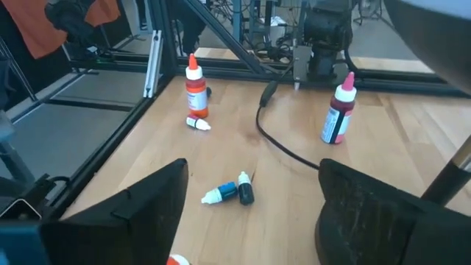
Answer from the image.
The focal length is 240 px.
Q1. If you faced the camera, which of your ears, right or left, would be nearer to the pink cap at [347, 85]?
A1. left

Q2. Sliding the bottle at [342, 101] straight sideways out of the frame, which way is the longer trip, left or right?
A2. left

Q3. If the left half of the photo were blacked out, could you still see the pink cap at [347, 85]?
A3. yes

